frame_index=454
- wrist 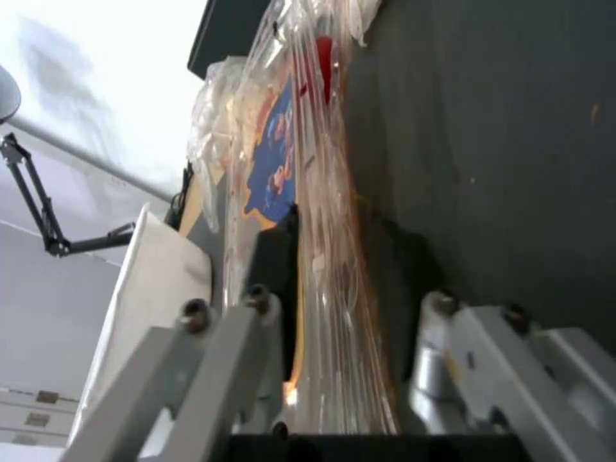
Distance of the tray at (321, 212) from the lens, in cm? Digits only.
12.5

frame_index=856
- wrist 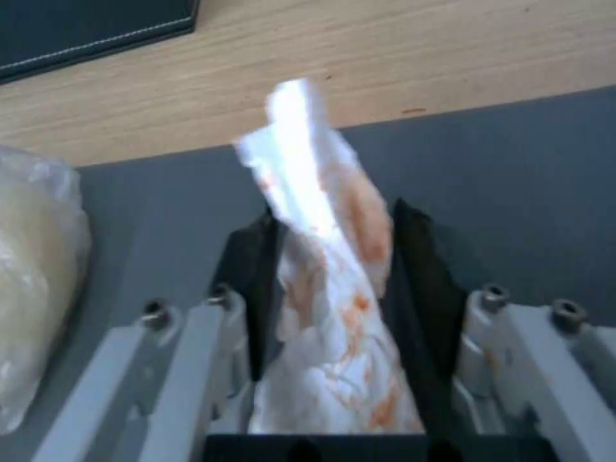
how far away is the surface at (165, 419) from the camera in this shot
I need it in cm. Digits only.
5.6

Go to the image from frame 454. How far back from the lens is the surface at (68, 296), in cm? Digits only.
105.9

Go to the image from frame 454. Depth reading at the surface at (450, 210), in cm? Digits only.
11.9

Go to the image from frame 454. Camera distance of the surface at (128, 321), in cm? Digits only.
28.5

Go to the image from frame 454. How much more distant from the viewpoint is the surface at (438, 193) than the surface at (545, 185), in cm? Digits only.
3.2

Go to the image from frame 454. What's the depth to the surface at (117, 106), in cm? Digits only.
77.5

